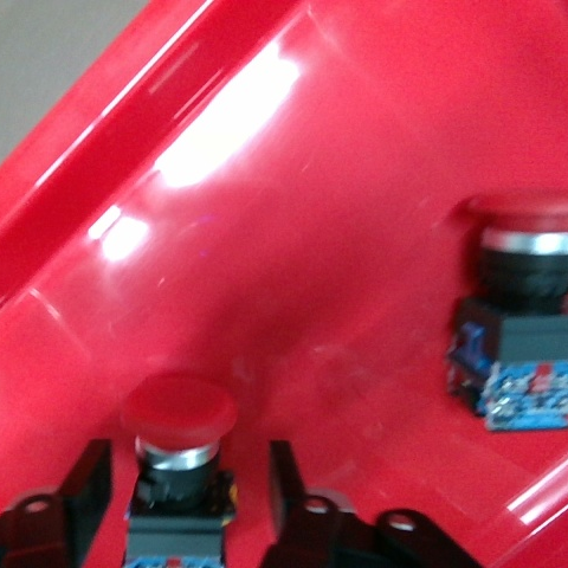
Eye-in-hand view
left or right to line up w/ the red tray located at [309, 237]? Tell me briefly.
To line up with the red tray located at [309, 237], the gripper must shift right.
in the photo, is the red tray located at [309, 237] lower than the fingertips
No.
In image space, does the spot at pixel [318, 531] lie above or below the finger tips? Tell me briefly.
In the image, the spot at pixel [318, 531] is below the finger tips.
